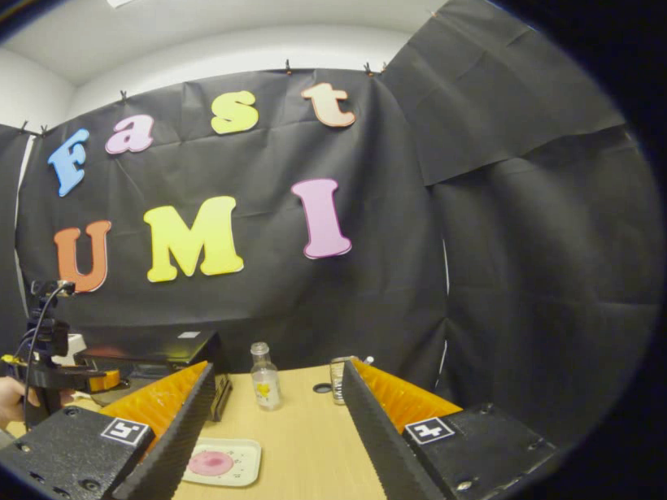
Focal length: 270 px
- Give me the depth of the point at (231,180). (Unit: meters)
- It's 0.836 meters away.
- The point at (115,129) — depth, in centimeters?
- Looks like 72.9 centimeters.
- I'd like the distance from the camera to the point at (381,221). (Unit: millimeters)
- It's 905 millimeters away.
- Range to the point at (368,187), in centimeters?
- About 92.1 centimeters.
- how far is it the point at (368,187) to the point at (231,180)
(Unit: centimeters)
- 48.6 centimeters or so.
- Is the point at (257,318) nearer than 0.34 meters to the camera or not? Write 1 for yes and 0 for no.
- 0
